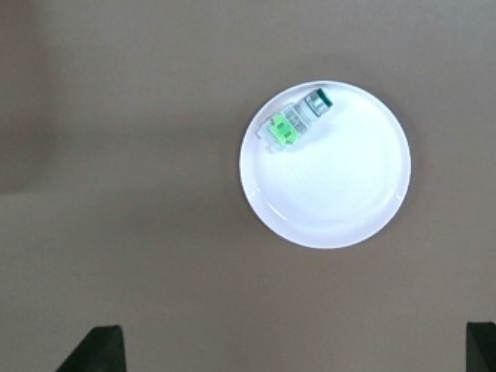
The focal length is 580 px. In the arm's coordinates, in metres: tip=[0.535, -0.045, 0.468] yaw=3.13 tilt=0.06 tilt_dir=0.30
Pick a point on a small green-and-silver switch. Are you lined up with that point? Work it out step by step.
Small green-and-silver switch: pixel (296, 118)
Where the gripper would land: (344, 121)
Gap right in the image ≈ -0.050 m
Gap up in the image ≈ 0.006 m
Image right, in the arm's axes = (cos(yaw), sin(yaw)) = (cos(3.13), sin(3.13)) = (-1.000, 0.012)
Image up, in the arm's axes = (-sin(yaw), cos(yaw)) = (-0.012, -1.000)
Move = gap right · image right + gap up · image up = -0.050 · (-1.000, 0.012) + 0.006 · (-0.012, -1.000) = (0.050, -0.007) m
New position = tip + move = (0.535, -0.045) + (0.050, -0.007) = (0.585, -0.052) m
Distance to move = √(0.050² + (-0.007)²) = 0.050 m
Lined up (within 0.02 m)? 0.050 ≥ 0.02, so no
